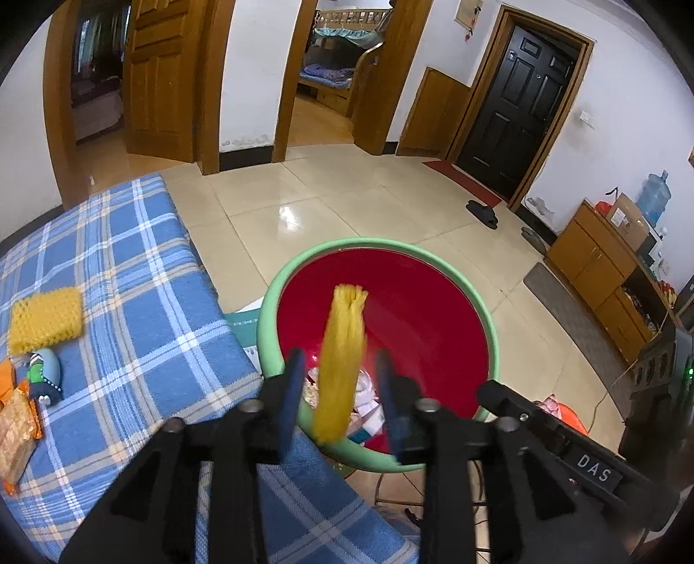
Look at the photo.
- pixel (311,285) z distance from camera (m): 0.29
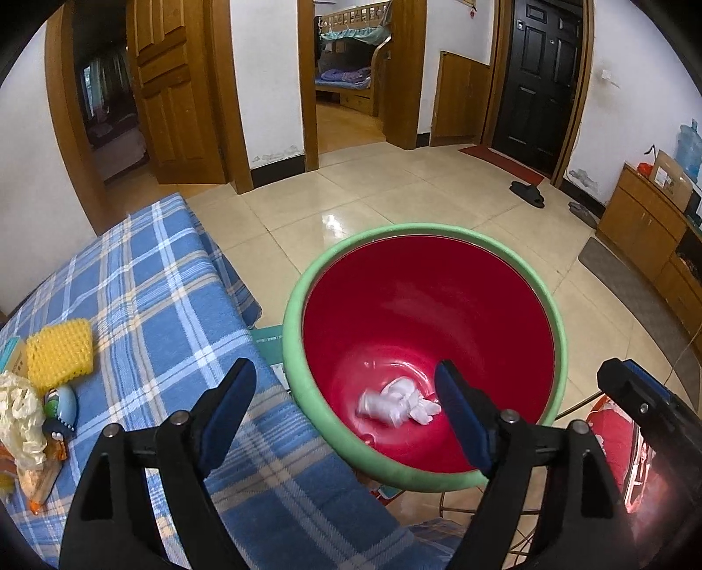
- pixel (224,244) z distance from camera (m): 1.13
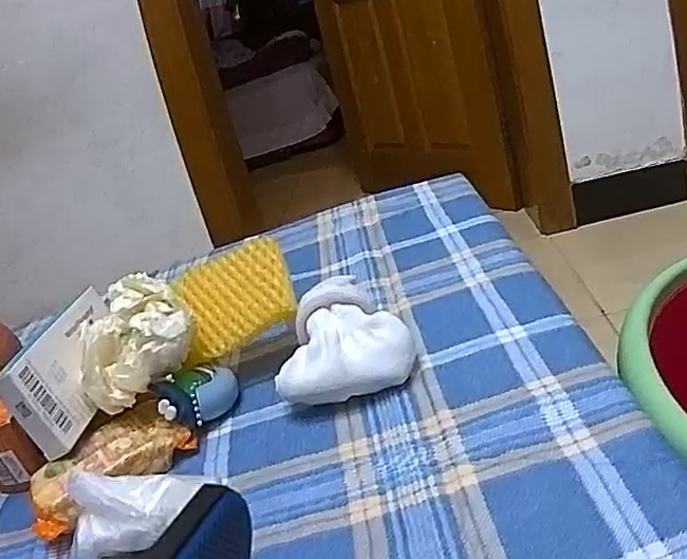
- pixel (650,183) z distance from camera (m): 1.65
